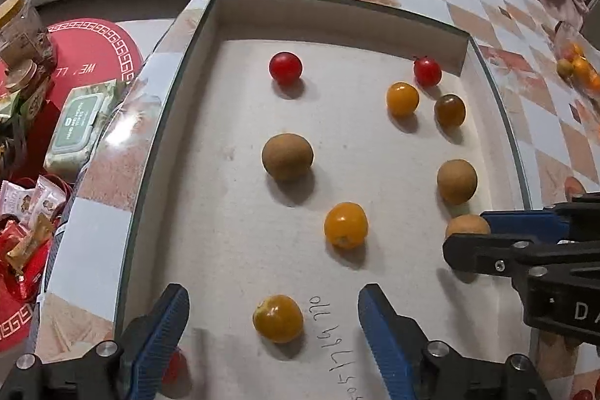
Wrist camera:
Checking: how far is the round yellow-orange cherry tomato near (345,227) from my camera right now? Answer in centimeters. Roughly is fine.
14 centimeters
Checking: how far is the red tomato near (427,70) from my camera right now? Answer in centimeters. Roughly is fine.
18 centimeters
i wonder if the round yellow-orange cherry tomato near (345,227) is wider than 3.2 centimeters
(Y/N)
N
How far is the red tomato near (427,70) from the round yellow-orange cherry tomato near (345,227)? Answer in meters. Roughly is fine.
0.14 meters
